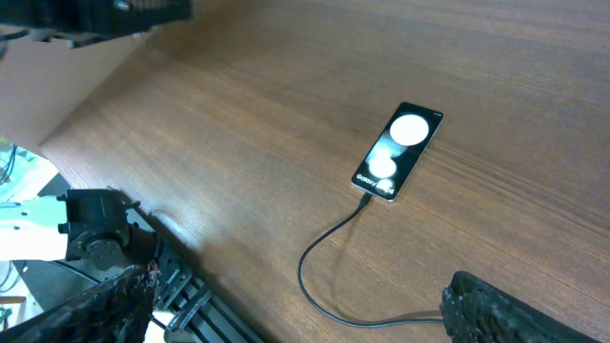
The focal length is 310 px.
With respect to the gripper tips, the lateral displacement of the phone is 0.118 meters to the right.
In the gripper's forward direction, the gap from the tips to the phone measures 0.343 meters.
